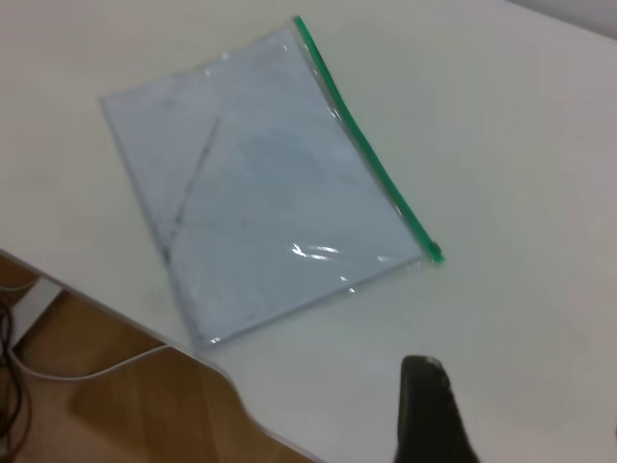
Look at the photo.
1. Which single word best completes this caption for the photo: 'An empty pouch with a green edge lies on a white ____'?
Table
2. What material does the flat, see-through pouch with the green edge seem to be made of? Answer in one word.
Plastic
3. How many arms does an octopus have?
An octopus has eight arms.
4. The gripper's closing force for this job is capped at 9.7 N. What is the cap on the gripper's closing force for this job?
The closing force is capped at 9.7 N.
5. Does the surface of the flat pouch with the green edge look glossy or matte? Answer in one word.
Glossy
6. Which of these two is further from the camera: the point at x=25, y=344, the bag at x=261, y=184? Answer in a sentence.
The point at x=25, y=344 is more distant.
